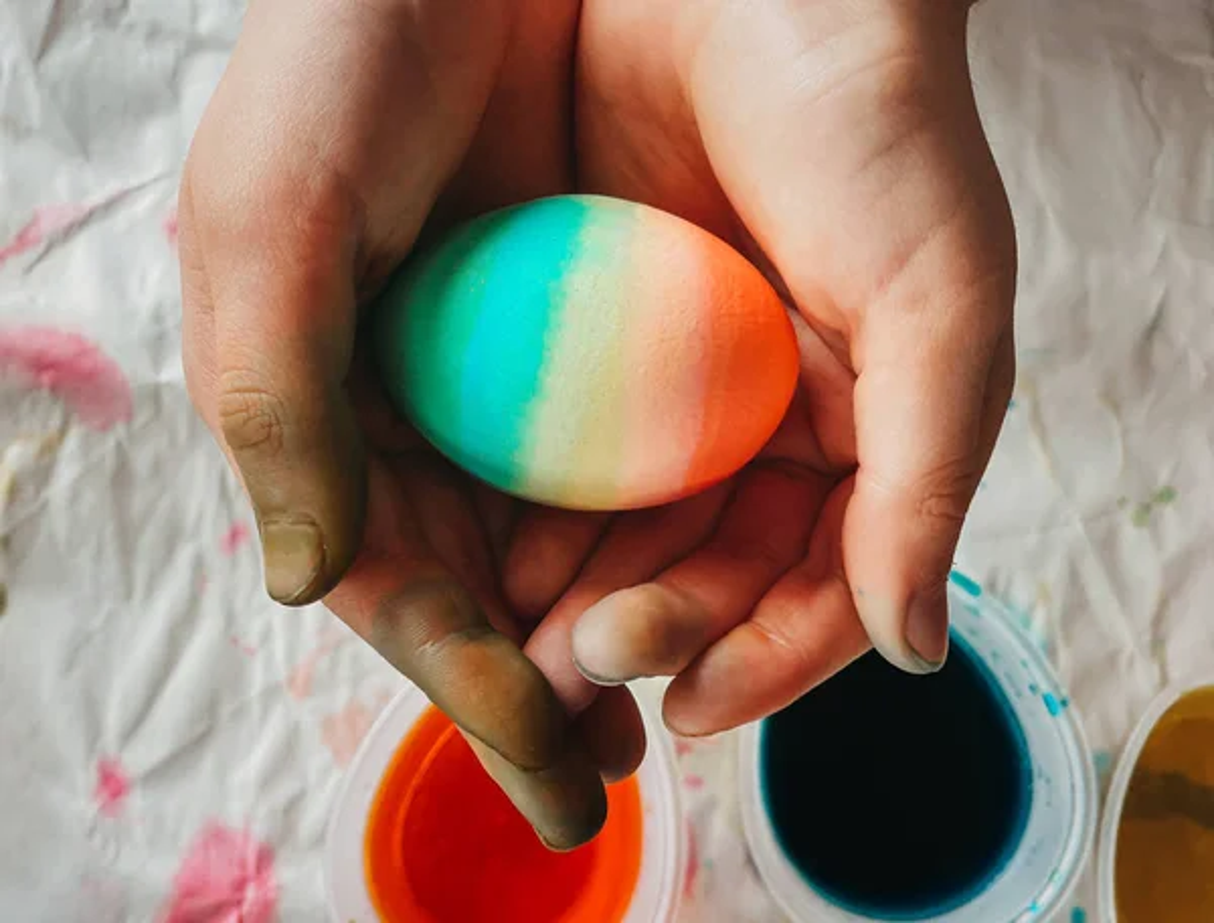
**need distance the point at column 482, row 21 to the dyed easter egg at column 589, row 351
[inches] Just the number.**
2.5

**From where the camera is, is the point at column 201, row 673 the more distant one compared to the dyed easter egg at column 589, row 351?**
yes

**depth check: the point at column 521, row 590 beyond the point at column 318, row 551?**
yes

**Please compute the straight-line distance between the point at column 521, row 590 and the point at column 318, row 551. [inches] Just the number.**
1.8

